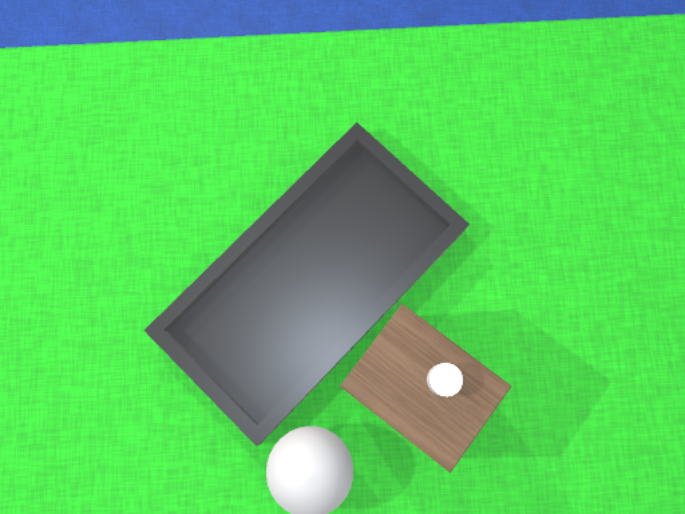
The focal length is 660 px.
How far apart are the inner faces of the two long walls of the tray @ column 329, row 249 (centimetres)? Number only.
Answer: 7
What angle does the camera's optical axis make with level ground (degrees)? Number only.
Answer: 79
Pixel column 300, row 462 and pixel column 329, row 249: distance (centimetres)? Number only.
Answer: 11
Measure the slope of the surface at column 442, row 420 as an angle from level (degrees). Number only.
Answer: 0
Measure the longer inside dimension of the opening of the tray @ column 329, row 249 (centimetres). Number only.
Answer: 15
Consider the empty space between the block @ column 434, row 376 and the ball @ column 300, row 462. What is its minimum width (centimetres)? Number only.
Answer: 2
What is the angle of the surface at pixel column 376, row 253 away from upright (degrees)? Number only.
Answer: 90
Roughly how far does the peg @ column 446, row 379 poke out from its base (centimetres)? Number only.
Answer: 1
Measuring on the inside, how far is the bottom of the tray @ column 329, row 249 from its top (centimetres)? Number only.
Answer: 1
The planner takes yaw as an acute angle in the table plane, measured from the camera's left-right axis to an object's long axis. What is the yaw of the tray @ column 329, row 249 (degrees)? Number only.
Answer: 46
